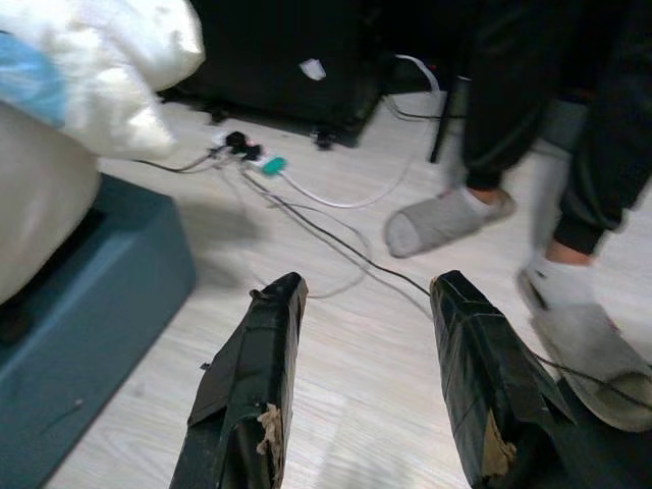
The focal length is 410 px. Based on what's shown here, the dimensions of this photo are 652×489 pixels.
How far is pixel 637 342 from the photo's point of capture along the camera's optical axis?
2.204ft

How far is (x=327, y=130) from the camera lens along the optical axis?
98.0 cm

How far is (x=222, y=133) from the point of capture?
3.374ft

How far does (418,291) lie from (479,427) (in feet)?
2.239

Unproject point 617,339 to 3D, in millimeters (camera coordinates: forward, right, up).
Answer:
(600, 429, -150)

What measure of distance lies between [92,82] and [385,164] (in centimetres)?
70.9

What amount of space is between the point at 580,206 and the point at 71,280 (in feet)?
2.287

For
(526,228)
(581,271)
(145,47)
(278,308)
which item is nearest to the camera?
(278,308)

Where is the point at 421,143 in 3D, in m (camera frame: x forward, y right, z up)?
(1.017, 0.237, 0.233)

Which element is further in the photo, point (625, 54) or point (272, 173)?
point (272, 173)

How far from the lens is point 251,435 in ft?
0.204

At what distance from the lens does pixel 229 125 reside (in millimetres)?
1058

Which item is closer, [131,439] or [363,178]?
[131,439]

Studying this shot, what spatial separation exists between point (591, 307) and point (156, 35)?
0.682m

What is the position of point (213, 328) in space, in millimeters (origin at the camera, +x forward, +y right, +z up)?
(680, -183, -149)

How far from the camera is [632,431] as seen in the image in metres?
0.542

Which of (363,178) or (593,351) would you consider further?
(363,178)

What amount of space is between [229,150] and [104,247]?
1.641 ft

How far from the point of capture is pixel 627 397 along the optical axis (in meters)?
0.557

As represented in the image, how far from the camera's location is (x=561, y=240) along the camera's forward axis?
0.659 metres

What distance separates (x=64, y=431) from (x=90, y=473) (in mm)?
66

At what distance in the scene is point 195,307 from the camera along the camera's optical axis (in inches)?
27.86

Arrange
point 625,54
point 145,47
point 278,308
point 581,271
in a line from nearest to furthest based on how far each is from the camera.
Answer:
point 278,308 < point 145,47 < point 625,54 < point 581,271
